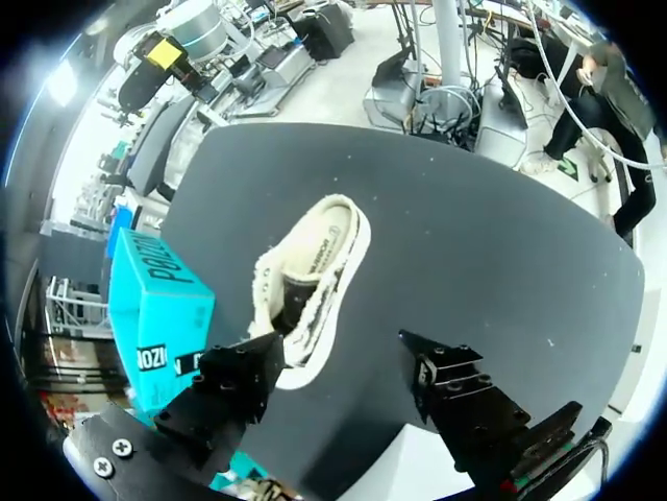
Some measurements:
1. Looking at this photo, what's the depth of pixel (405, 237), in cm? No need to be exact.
~27 cm
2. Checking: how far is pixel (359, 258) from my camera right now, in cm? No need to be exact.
~28 cm
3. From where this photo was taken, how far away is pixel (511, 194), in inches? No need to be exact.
~9 in
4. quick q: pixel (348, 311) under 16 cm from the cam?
no
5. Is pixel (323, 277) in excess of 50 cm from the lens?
no
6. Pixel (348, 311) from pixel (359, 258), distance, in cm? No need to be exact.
~7 cm
